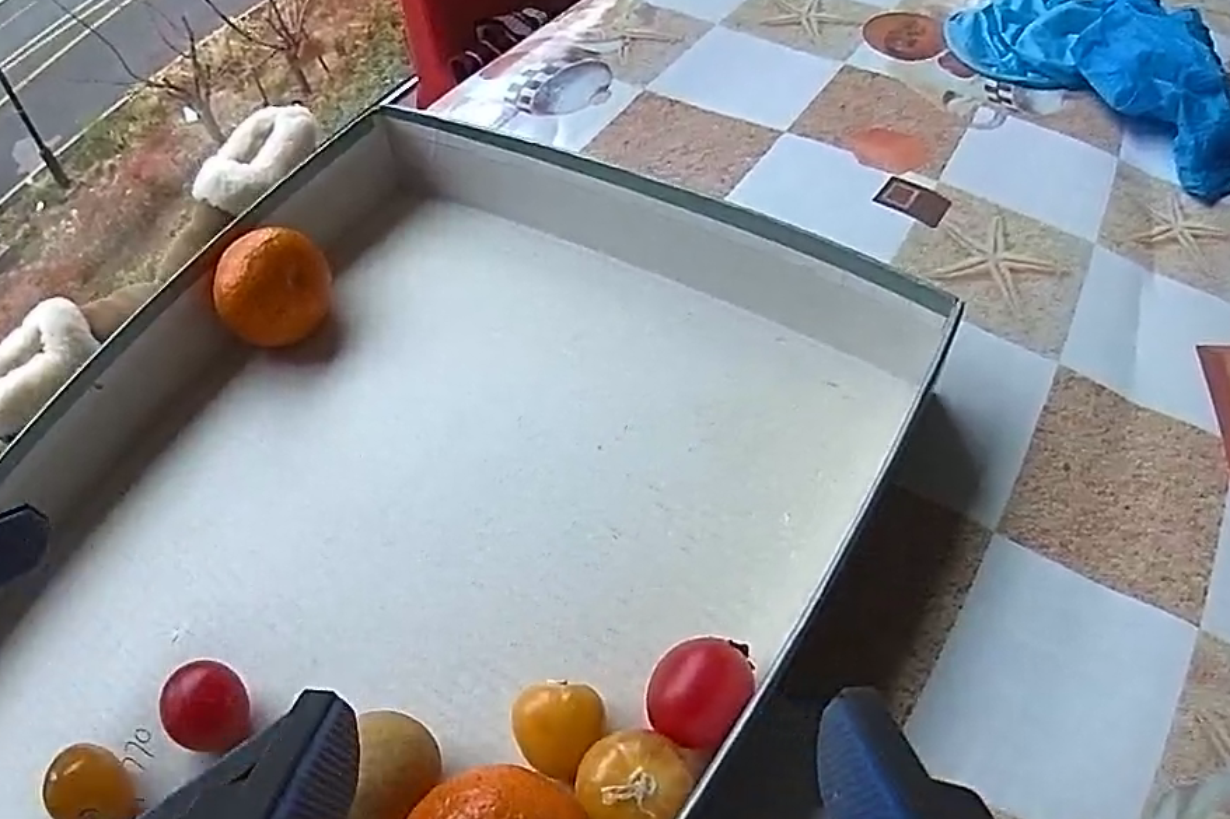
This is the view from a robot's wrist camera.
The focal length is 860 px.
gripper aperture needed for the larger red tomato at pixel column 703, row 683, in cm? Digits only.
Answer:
2.0
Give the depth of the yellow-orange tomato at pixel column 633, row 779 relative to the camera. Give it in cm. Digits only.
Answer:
16.1
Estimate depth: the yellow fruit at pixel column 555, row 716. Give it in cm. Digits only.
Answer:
17.4
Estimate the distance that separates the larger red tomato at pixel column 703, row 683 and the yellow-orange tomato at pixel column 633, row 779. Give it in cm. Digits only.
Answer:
2.5
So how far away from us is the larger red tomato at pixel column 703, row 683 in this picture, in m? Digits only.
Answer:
0.172
